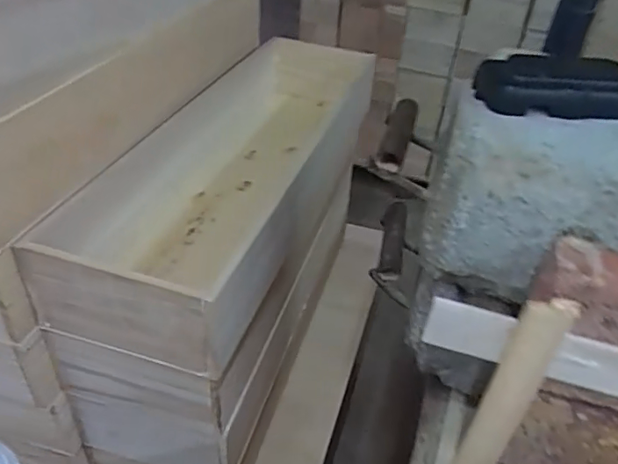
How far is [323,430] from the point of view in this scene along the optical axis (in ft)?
2.28

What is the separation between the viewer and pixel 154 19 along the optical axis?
535 mm

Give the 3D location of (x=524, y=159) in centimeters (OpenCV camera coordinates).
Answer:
(13.3, -4.5, 32.5)

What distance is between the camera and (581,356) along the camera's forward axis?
0.32m

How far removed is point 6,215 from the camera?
39.6cm

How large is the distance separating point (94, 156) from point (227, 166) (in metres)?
0.23

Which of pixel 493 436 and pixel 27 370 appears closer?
pixel 493 436

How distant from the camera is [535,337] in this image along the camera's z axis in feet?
1.03

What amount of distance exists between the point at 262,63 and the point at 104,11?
37.4 cm

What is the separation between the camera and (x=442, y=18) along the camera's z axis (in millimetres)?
1509

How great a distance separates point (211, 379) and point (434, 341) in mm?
191

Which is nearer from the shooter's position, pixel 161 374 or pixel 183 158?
pixel 161 374

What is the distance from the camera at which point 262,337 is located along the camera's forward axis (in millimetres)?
552

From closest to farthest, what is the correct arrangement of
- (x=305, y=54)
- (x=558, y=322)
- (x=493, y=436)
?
(x=558, y=322) < (x=493, y=436) < (x=305, y=54)

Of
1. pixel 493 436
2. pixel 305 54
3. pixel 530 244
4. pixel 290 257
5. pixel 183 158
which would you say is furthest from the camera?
pixel 305 54

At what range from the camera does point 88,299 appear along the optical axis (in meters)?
0.42

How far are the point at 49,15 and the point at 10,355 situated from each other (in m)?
0.28

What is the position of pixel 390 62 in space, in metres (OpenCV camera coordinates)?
(0.327, -0.679, 2.142)

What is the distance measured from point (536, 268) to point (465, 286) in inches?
2.17

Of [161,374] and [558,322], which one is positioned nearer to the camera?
[558,322]

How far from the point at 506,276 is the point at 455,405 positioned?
17.4 centimetres

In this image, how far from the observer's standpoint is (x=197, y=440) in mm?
512

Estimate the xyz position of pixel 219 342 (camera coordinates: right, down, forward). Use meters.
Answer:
(-0.067, 0.083, 0.409)
